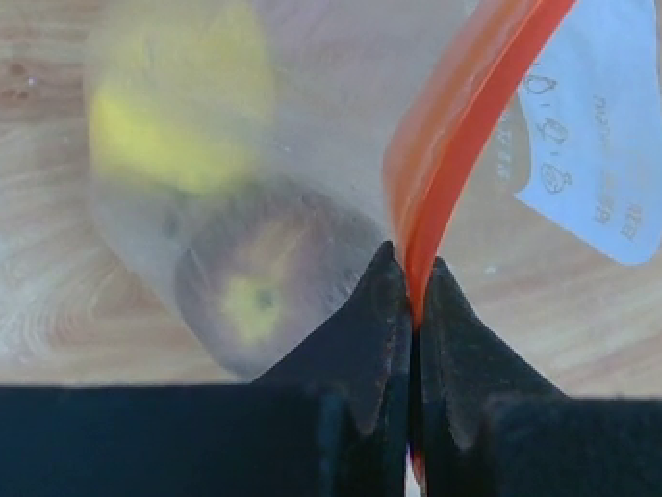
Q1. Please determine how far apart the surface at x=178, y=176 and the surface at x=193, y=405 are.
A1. 30.9 centimeters

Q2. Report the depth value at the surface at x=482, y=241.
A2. 40.6 centimeters

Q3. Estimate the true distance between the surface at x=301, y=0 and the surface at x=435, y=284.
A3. 26.1 centimeters

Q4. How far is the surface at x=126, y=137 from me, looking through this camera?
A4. 33.7 centimeters

